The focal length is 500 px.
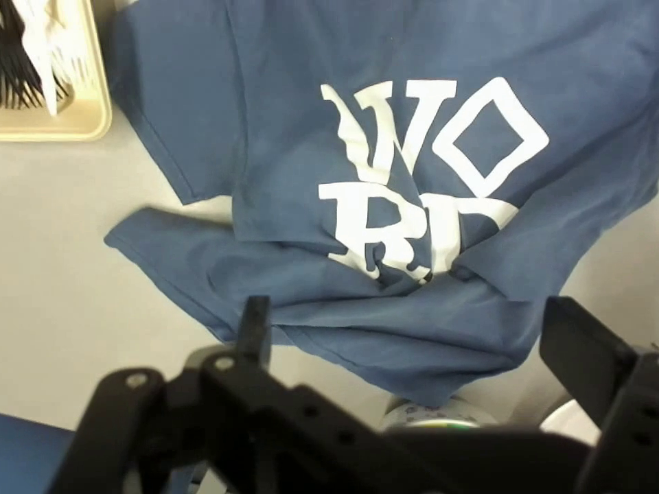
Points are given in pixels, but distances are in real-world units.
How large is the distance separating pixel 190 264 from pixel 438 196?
0.24 meters

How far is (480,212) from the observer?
454 millimetres

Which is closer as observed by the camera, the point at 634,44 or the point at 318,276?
the point at 634,44

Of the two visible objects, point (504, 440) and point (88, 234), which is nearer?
point (504, 440)

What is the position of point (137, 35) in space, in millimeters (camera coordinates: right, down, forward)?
(-162, -179, 418)

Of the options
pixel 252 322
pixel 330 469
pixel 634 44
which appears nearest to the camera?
pixel 330 469

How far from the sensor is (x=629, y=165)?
16.80 inches

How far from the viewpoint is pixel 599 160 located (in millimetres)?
426

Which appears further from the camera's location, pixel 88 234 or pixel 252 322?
pixel 88 234

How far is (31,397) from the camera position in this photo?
0.64 metres

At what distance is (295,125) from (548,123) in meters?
0.21

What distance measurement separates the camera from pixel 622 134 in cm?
42.4

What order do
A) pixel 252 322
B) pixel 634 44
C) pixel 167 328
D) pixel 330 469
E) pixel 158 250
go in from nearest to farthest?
pixel 330 469, pixel 252 322, pixel 634 44, pixel 158 250, pixel 167 328

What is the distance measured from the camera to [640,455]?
8.2 centimetres

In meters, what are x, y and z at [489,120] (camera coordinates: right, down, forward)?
(0.129, -0.103, 0.415)

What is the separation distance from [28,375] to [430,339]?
1.628 feet

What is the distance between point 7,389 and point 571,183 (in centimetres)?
69.2

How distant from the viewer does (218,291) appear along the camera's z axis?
0.52 meters

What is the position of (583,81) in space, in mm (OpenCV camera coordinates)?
(197, -128, 401)

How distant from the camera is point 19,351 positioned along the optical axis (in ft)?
1.97

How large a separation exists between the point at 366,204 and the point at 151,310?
0.28 meters

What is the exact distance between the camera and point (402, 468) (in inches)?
2.98

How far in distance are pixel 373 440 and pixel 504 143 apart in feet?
1.24
